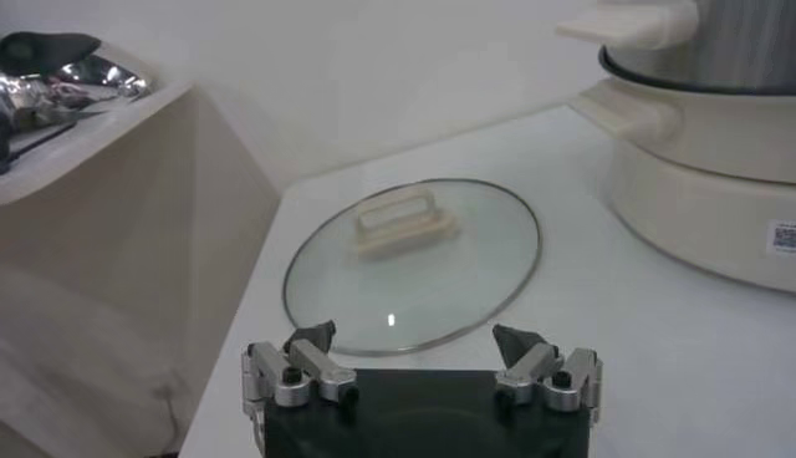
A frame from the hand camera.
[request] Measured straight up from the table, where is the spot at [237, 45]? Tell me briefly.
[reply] Measured up from the table, the spot at [237, 45] is at 8.6in.
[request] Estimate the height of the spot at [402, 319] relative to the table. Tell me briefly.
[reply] The spot at [402, 319] is 0.0in above the table.
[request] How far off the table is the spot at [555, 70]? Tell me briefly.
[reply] Measured up from the table, the spot at [555, 70] is at 2.0in.
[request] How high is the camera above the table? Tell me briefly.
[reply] The camera is 11.0in above the table.
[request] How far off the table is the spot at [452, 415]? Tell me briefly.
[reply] The spot at [452, 415] is 6.6in above the table.
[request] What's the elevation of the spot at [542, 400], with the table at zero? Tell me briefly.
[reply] Measured up from the table, the spot at [542, 400] is at 6.1in.
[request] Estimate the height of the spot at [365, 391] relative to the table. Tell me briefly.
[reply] The spot at [365, 391] is 6.7in above the table.
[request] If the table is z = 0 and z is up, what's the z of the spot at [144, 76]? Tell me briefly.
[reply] Measured up from the table, the spot at [144, 76] is at 8.8in.
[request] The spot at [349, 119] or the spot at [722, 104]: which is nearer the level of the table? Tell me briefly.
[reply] Of the spot at [349, 119] and the spot at [722, 104], the spot at [349, 119] is lower.
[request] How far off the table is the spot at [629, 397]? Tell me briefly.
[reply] Measured up from the table, the spot at [629, 397] is at 0.0in.
